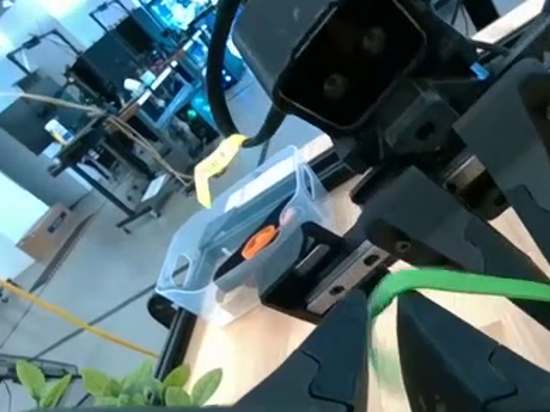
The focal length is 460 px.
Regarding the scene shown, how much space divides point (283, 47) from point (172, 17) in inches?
216.97

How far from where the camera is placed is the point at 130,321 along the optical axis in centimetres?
306.4

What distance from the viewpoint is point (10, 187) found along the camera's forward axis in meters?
5.418

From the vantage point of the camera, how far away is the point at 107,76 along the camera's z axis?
15.007 ft

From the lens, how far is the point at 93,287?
4113 millimetres

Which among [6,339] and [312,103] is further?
[6,339]

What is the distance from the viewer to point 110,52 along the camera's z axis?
4718mm

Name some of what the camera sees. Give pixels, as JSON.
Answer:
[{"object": "green rubber band", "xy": [473, 288]}]

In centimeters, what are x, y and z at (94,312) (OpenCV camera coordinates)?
(-135.3, 81.8, 363.3)

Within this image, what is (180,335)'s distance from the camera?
1.780 feet

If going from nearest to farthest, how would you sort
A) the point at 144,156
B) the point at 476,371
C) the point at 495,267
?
the point at 476,371, the point at 495,267, the point at 144,156

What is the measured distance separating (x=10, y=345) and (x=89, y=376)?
4.917 metres

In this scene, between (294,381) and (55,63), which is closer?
(294,381)

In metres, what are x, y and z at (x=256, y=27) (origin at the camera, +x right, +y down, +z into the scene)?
(-0.005, -0.053, 0.139)

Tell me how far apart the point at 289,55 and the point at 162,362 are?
0.459 m

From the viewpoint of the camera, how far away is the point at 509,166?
122 millimetres

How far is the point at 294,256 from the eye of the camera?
167 millimetres

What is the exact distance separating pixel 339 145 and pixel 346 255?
4.3 centimetres
